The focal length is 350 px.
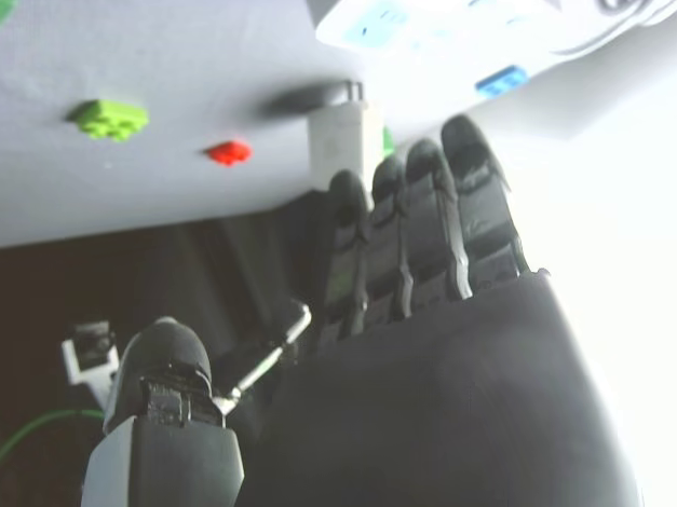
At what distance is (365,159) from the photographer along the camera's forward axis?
1.049 ft

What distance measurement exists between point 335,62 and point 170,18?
0.405 feet

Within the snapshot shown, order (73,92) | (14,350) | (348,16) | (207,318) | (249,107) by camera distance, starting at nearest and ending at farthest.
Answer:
(348,16) < (73,92) < (249,107) < (14,350) < (207,318)

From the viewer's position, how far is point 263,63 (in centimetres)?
25.7

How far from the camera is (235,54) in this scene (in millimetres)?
238

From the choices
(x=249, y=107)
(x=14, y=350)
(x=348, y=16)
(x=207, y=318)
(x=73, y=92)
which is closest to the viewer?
(x=348, y=16)

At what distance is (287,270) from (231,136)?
537 mm

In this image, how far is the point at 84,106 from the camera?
0.253m

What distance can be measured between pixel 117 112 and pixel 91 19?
9.0 cm

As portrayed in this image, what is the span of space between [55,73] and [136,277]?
0.546m

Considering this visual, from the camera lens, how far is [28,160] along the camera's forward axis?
12.10 inches

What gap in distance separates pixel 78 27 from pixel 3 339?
0.604 m

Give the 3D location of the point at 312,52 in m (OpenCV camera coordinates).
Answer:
(-0.018, -0.141, 0.259)

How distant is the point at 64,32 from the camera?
0.599 ft

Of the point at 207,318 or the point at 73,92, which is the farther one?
the point at 207,318

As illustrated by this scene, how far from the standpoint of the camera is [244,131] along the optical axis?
36.8cm

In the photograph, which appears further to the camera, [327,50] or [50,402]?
[50,402]

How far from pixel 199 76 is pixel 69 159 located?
0.533 ft

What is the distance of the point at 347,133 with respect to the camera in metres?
0.325

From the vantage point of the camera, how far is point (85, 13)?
0.174m

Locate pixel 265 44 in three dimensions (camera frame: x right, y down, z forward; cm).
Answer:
(-4.6, -13.2, 23.6)

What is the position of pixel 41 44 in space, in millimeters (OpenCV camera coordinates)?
(-146, -103, 186)
